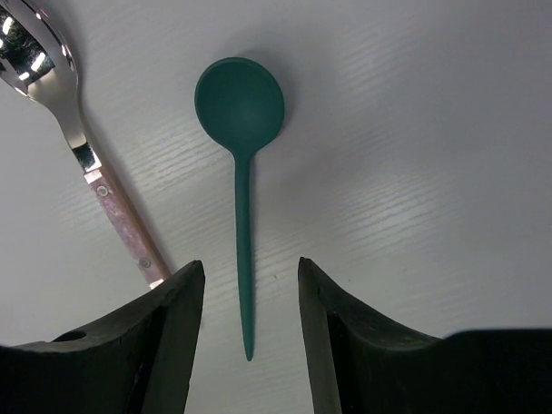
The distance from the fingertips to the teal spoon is 74 mm.
